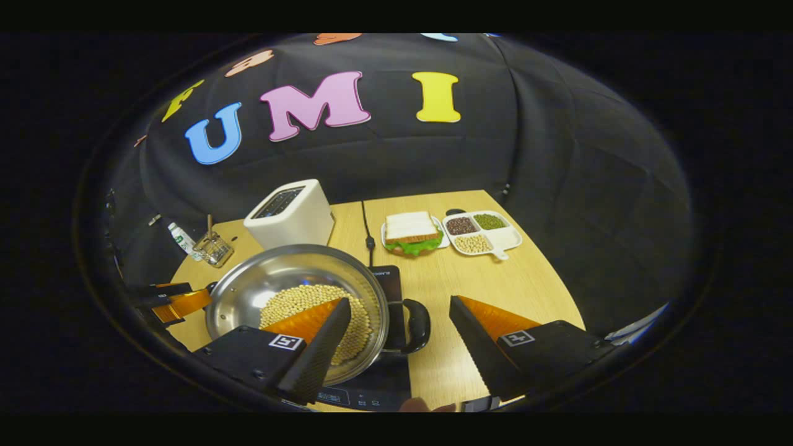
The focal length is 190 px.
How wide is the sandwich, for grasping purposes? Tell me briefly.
Just about 11.1 centimetres.

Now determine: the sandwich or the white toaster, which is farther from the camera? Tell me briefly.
I'd go with the sandwich.

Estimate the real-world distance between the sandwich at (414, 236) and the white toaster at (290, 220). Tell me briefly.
It comes to 23.3 centimetres.

